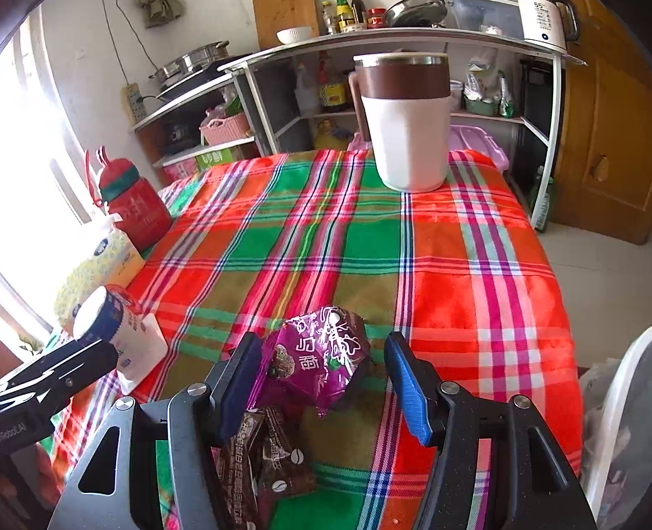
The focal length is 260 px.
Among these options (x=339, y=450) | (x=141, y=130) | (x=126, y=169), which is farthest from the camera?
(x=141, y=130)

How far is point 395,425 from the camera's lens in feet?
0.352

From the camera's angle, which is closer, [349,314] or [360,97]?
[349,314]

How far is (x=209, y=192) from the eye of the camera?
0.336m

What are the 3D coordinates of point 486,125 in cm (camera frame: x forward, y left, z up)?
(85.0, -69.5, 61.0)

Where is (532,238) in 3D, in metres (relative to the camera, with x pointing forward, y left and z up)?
(0.171, -0.178, 0.025)

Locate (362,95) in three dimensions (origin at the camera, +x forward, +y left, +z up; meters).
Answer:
(0.201, -0.034, 0.155)

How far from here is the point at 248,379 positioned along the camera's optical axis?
0.297 ft

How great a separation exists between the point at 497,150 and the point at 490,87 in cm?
32.2

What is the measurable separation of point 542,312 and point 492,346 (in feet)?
0.162

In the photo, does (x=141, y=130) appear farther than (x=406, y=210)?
Yes

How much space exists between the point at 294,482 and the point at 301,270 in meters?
0.144

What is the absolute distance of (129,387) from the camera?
0.144 m

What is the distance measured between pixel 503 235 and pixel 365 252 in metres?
0.119

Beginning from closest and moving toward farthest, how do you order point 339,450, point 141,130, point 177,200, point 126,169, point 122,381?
1. point 339,450
2. point 122,381
3. point 126,169
4. point 177,200
5. point 141,130

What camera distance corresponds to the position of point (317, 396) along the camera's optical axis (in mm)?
97

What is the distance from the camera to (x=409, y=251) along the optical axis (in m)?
0.184

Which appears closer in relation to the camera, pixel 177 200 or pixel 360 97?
pixel 360 97

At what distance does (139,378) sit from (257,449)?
0.117m

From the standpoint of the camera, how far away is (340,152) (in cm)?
31.9

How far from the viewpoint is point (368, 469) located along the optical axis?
0.095 meters

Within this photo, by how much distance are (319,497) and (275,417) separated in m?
0.050

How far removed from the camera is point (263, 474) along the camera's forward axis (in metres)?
0.095
